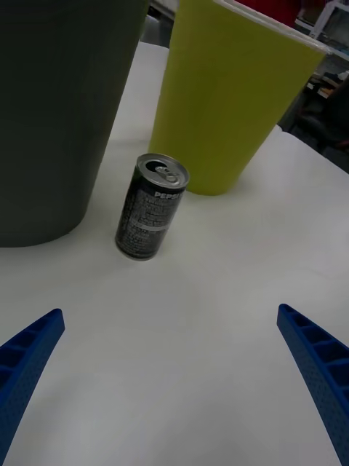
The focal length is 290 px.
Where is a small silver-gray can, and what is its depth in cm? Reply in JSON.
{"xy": [152, 207], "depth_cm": 26.7}
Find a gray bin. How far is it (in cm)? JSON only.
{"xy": [59, 110], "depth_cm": 19.2}
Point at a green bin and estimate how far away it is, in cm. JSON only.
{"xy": [233, 95], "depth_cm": 33.3}
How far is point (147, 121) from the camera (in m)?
0.57
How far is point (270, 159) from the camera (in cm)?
64.7
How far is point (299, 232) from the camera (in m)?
0.47
